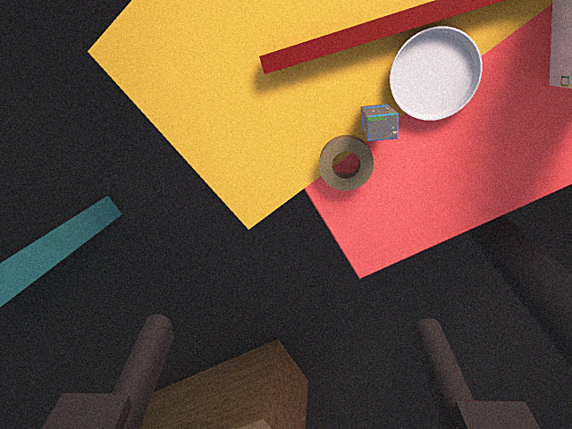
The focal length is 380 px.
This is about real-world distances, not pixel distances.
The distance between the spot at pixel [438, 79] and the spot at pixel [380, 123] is 105 mm.
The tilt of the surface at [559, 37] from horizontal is 90°.
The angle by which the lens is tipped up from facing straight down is 23°.
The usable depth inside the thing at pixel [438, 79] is 13 mm.
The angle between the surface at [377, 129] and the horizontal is 0°.
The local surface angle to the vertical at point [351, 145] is 90°.
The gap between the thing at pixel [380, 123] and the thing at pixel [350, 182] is 11 mm.
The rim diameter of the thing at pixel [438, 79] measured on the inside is 87 mm.
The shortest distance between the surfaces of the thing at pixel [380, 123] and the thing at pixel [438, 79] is 8 mm.
